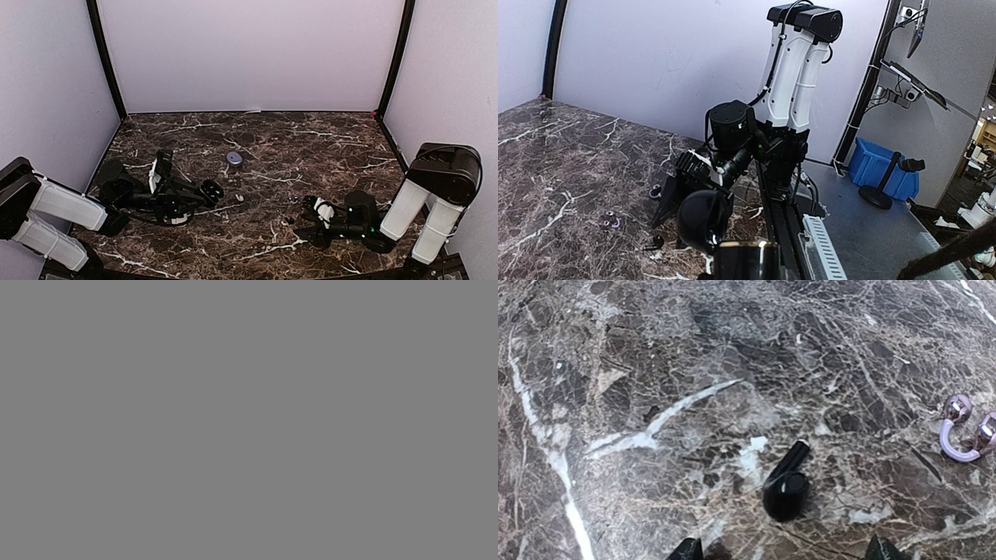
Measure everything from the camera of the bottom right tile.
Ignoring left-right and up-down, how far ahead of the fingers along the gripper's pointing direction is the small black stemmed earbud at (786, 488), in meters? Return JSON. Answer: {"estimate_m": 0.015}
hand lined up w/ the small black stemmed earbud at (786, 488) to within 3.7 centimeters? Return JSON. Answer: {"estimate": true}
